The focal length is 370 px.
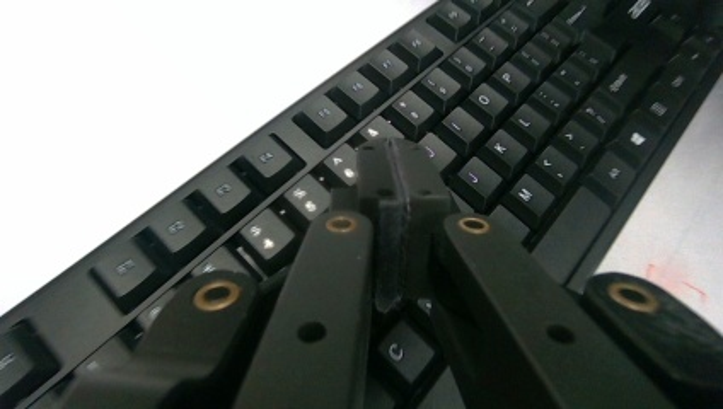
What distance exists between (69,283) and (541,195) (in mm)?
162

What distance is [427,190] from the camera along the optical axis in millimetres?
87

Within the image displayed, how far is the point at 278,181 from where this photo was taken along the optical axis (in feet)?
0.435

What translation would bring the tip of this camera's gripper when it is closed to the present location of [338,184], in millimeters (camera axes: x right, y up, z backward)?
(-13, 2, -25)

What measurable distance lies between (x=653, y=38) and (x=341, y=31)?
163 mm

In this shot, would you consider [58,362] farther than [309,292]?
Yes

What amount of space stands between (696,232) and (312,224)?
0.181m

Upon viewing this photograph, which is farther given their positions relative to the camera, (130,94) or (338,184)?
(130,94)

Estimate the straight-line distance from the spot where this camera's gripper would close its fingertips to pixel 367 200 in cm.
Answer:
2.2

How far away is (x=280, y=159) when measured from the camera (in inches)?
5.22

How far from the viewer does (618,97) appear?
0.165 m

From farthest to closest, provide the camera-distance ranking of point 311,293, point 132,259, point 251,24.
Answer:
point 251,24 → point 132,259 → point 311,293

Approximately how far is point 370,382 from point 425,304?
2.9 centimetres

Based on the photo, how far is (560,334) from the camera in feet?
0.180

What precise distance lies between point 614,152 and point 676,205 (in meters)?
0.048

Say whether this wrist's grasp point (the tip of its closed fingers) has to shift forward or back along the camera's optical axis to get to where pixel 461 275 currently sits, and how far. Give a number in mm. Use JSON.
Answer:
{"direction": "back", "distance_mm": 37}

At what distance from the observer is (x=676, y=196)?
171mm

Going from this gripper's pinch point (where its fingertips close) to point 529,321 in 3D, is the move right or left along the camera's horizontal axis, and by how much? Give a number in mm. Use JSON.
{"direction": "right", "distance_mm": 20}

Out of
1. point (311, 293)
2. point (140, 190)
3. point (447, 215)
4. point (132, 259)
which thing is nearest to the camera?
point (311, 293)

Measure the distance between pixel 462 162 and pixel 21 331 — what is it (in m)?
0.151

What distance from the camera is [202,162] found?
0.153m

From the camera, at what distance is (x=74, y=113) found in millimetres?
157

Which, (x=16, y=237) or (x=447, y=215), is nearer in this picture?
(x=447, y=215)

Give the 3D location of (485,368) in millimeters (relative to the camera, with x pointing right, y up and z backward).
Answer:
(21, -28, -64)

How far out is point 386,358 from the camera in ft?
0.363

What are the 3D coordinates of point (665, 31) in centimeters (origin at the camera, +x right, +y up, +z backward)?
(16.1, 9.1, -19.4)

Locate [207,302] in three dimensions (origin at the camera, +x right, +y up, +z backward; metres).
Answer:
(-0.026, -0.017, -0.063)
